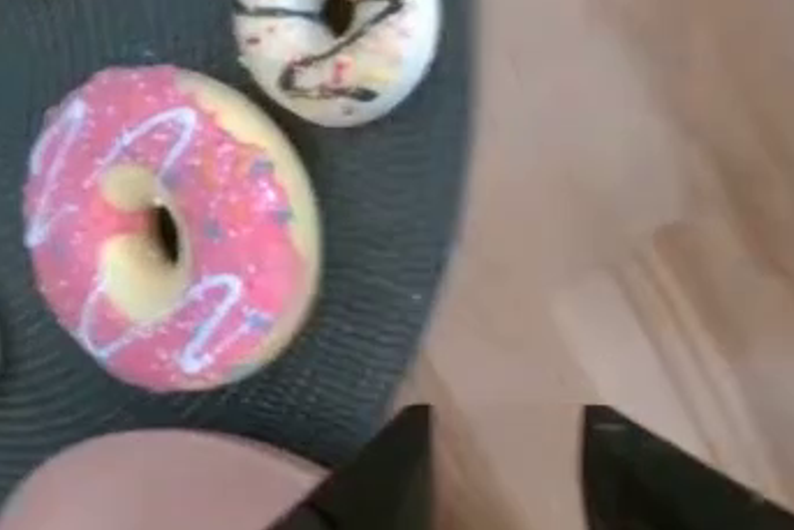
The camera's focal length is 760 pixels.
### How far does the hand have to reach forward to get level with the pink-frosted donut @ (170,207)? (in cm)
8.3 cm

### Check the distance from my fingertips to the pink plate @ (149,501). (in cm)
14.1 cm

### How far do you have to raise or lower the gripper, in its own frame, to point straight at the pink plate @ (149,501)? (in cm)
down: 6.8 cm

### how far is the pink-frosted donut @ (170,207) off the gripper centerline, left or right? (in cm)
left: 7.8 cm

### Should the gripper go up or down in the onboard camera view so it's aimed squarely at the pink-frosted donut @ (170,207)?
up

